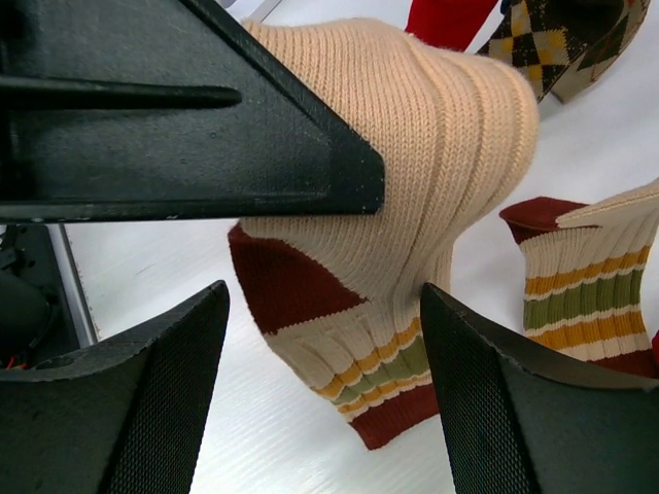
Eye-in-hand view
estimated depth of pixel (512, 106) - 10 centimeters
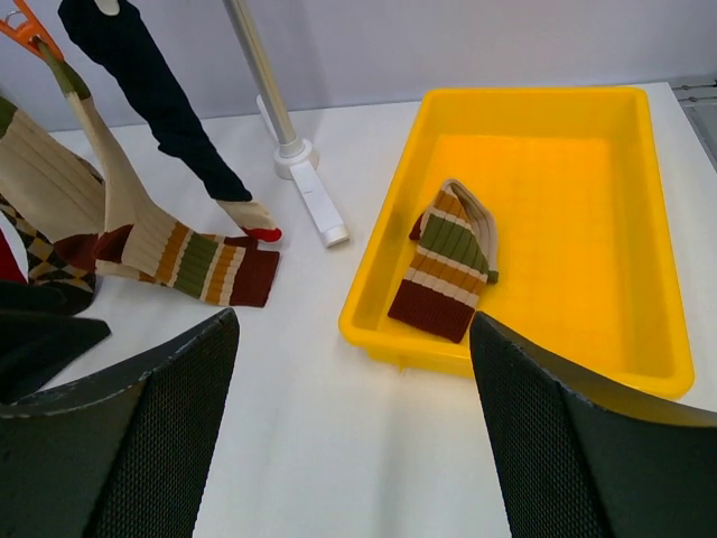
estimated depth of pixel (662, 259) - 34 centimeters
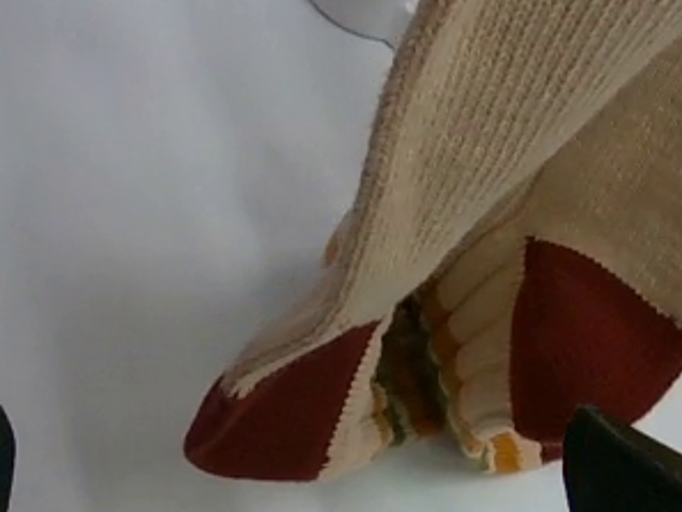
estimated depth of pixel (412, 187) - 13 centimeters
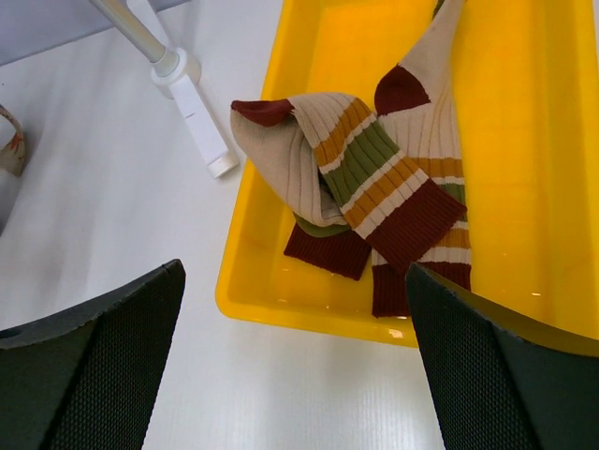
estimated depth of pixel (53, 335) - 7 centimeters
